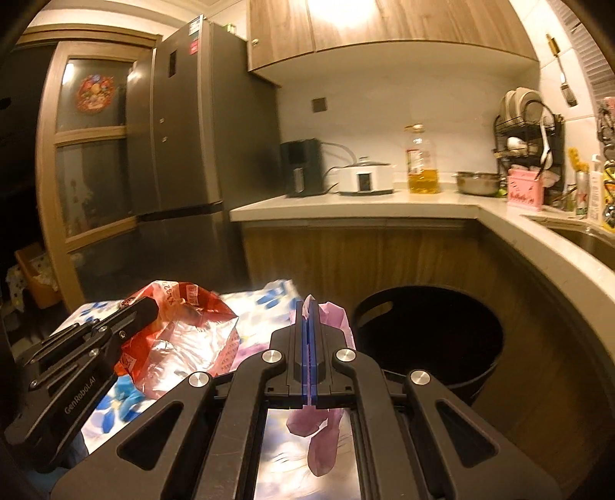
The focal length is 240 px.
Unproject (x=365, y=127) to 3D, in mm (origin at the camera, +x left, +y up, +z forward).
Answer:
(-339, 708, 1195)

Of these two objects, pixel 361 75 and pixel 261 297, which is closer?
pixel 261 297

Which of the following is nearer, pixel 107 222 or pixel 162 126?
pixel 162 126

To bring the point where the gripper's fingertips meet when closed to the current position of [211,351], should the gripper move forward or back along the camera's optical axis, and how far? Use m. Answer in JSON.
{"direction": "forward", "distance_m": 0.023}

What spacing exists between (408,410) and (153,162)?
1.286m

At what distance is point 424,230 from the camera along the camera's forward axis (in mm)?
756

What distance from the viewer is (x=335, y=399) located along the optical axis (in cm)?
6.7

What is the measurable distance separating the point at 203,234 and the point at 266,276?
1.112 feet

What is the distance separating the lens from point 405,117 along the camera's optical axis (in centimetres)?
109.1

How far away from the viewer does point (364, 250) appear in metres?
0.862

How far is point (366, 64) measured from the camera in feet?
3.185

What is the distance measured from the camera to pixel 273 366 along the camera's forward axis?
0.245 ft

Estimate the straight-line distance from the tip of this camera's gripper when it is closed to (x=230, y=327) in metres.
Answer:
0.071

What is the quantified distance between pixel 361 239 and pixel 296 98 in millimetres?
1045

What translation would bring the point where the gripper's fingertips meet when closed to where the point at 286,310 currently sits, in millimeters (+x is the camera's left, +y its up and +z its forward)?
(42, -90, 369)

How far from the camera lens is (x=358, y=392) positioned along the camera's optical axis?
0.206 feet

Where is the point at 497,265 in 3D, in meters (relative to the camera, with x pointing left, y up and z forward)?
(-0.541, -0.038, 0.510)

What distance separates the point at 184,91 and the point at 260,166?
579mm

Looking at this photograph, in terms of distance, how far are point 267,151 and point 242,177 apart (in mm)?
302

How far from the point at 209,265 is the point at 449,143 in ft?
4.576

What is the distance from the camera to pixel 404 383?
6.7 cm

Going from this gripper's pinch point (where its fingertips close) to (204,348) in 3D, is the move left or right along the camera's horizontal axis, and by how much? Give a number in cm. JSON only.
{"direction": "left", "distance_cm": 7.5}

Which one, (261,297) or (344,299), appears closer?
(261,297)

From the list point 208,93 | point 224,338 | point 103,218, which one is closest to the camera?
point 224,338

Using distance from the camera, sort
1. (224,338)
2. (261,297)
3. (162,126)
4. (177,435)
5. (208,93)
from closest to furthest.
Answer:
(177,435)
(224,338)
(261,297)
(208,93)
(162,126)

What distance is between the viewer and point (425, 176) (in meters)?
0.971

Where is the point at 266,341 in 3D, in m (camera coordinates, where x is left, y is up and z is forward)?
(0.071, -0.160, 0.402)
